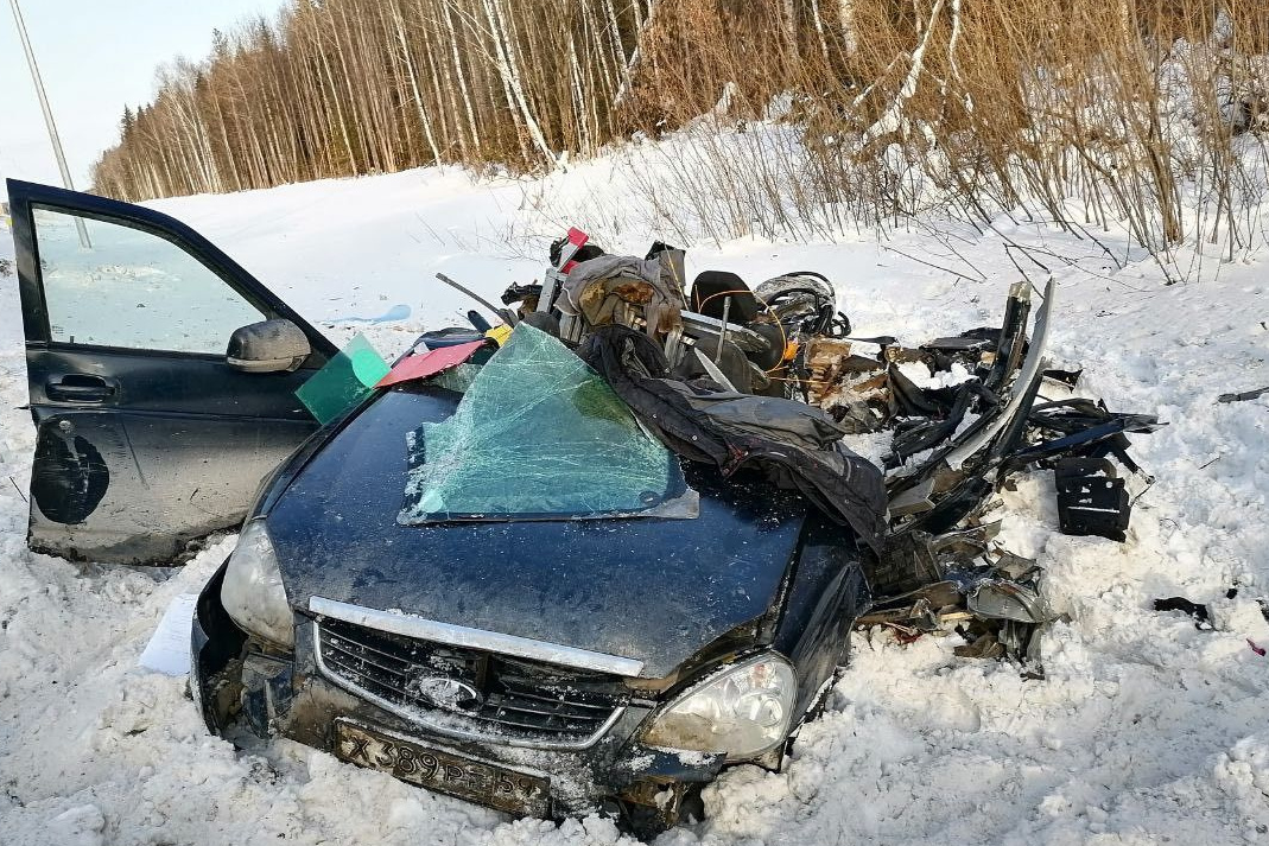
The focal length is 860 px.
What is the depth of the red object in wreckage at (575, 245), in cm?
406.6
